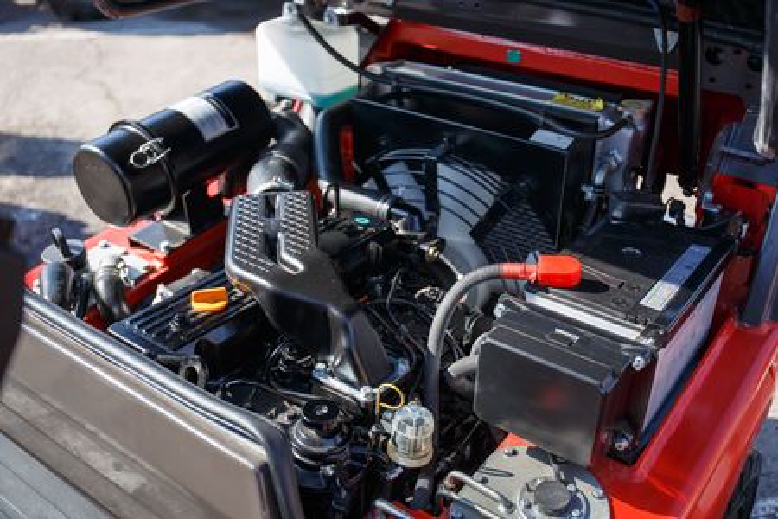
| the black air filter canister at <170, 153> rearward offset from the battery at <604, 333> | 1.6 ft |
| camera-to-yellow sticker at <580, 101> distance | 7.7 ft |
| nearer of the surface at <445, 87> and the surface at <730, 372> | The surface at <730, 372> |
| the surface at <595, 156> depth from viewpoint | 7.5 ft |
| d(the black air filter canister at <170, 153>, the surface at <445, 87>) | 1.6 ft |
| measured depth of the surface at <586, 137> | 7.3 ft |
